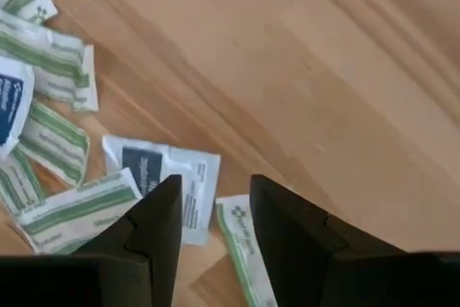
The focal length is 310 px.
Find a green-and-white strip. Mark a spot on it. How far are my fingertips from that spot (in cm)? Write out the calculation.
Where the fingertips would meet: at (220, 186), depth: about 10.9 cm
Green-and-white strip: at (54, 141), depth: about 16.0 cm
Forward = object depth - fingertip depth = 16.0 - 10.9 = 5.1 cm
Right of the fingertips: about -8.1 cm
Down from the fingertips: about -1.4 cm
Distance = sqrt(forward^2 + right^2 + down^2) = sqrt(5.1^2 + (-8.1)^2 + (-1.4)^2) = 9.7 cm
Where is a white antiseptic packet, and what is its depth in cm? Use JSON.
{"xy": [75, 214], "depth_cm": 16.6}
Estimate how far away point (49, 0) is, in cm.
14.7
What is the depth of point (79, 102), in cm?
15.2
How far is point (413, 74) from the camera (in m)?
0.110
